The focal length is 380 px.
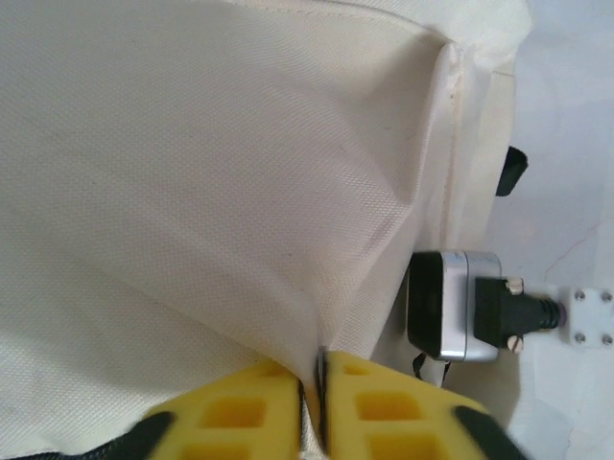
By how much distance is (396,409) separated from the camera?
7.1cm

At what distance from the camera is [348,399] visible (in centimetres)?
6.8

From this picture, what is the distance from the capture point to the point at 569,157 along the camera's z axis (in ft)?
1.153

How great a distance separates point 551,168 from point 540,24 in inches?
4.82

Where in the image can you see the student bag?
(211, 172)

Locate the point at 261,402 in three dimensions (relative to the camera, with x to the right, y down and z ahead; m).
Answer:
(-0.009, 0.032, 0.070)

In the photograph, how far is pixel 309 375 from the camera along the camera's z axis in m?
0.079

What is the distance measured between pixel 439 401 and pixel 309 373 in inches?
1.05

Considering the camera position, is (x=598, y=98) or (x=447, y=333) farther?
(x=598, y=98)

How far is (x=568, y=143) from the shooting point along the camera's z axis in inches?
13.69

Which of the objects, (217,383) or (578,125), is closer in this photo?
(217,383)

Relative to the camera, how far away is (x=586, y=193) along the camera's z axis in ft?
1.220

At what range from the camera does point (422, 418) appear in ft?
0.201

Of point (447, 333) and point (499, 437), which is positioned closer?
point (499, 437)

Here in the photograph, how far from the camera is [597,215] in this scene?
38.6cm

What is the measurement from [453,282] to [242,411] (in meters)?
0.100

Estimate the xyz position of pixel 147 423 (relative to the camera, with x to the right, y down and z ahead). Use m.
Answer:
(-0.026, 0.031, 0.061)
